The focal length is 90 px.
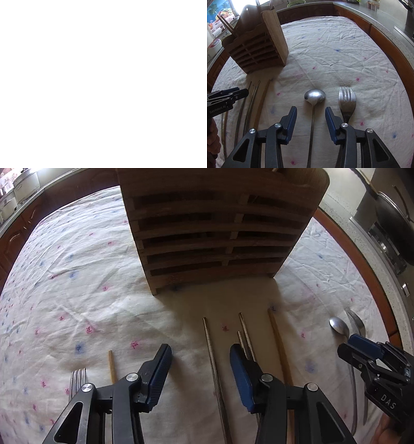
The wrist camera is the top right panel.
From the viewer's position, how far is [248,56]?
169 millimetres

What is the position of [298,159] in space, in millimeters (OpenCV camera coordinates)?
(-19, 112, 95)

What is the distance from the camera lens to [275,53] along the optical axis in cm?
17.4

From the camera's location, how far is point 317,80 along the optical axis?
0.546 feet

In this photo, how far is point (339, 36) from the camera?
247 millimetres

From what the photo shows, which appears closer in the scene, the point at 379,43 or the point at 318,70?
the point at 318,70

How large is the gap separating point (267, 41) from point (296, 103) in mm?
135

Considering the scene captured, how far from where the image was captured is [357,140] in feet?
0.207

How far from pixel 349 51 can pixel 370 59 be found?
0.057 meters

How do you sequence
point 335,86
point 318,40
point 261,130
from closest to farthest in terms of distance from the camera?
point 261,130 → point 335,86 → point 318,40

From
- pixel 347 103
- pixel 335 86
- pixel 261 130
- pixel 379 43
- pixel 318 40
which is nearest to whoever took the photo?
pixel 261 130

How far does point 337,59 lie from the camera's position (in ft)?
0.621

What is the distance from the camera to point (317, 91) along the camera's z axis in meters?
0.152

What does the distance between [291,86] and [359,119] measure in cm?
13.7

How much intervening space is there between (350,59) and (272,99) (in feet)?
0.619

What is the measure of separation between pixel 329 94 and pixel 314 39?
0.624 ft

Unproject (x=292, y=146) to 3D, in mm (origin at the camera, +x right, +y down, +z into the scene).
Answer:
(-28, 95, 108)

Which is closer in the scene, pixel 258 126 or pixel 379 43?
pixel 258 126

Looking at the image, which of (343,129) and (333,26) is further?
(333,26)

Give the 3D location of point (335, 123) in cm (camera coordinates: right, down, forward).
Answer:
(2.6, 4.1, 8.3)

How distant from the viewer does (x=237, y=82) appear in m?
0.211

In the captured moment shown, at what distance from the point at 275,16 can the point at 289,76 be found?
146mm

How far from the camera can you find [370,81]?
0.473 ft
